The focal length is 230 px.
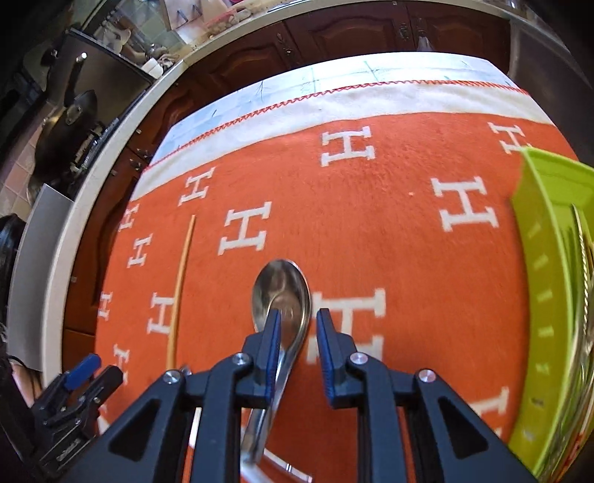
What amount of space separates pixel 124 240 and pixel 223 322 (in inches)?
9.95

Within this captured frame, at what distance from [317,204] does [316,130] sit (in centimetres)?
9.1

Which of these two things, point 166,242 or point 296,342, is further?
point 166,242

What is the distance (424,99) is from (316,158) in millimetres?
141

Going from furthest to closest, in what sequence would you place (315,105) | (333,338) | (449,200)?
1. (315,105)
2. (449,200)
3. (333,338)

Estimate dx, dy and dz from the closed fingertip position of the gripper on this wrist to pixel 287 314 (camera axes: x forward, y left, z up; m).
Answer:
(0.010, 0.008, 0.000)

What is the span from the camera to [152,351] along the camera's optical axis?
0.178m

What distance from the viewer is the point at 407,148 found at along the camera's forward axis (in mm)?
156

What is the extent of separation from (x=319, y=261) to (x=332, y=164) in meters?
0.085

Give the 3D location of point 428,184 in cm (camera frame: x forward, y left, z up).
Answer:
(13.9, -9.4, 5.2)

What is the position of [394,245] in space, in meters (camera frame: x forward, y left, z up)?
(0.135, -0.061, 0.007)

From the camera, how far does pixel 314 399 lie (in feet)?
0.387

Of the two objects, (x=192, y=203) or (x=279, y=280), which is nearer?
(x=279, y=280)

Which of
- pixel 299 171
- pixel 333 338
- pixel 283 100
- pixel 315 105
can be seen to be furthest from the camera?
pixel 283 100

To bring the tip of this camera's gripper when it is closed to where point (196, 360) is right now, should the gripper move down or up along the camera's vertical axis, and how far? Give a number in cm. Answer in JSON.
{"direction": "down", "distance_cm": 4.9}

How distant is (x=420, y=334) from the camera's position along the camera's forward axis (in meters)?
0.110

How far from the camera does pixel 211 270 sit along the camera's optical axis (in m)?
0.182

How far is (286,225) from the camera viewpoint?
0.170 metres

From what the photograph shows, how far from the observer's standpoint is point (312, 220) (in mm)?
163

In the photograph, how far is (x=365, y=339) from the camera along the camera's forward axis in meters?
0.121

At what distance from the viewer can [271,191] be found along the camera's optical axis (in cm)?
18.9

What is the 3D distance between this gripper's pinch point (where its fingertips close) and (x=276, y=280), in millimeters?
31

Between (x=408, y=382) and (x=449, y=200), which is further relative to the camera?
(x=449, y=200)

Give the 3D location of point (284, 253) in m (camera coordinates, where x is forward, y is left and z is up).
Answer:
(0.162, 0.010, 0.001)

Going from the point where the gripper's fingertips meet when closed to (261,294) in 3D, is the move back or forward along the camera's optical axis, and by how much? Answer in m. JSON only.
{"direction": "forward", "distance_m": 0.019}

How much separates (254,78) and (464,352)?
2.733 feet

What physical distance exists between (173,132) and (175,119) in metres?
0.203
